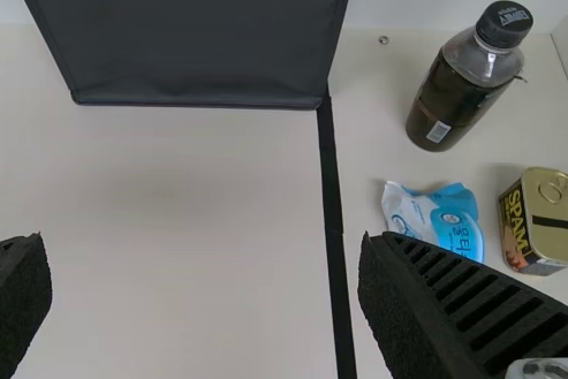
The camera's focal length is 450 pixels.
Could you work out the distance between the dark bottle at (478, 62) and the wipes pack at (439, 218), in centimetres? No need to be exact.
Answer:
14
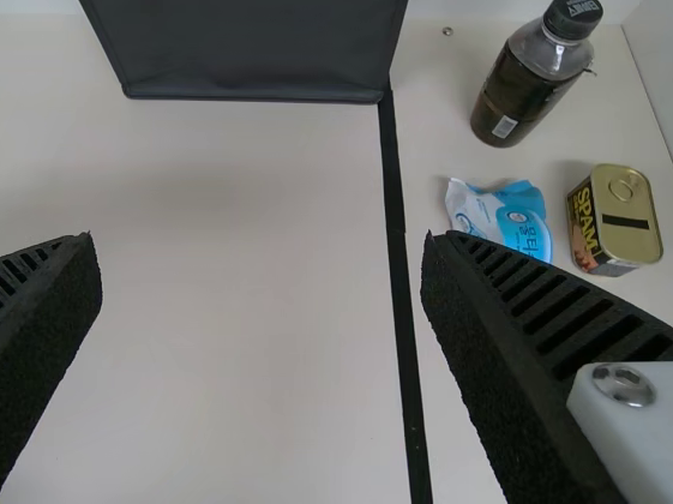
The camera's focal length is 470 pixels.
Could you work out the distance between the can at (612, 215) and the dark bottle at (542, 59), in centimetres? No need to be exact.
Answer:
16
